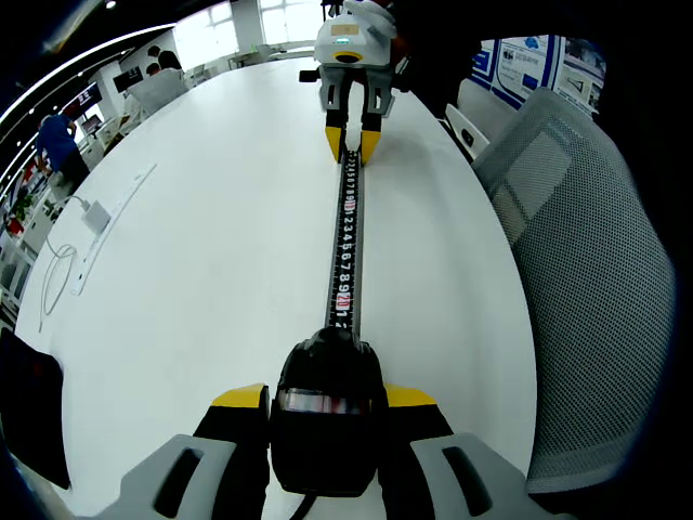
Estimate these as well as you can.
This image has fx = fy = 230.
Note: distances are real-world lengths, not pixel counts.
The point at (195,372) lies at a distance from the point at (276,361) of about 7.3 centimetres.
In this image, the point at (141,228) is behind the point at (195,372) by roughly 8.6 centimetres.
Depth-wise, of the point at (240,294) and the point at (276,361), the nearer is the point at (276,361).
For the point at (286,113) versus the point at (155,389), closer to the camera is the point at (155,389).
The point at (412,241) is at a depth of 21.1 centimetres.
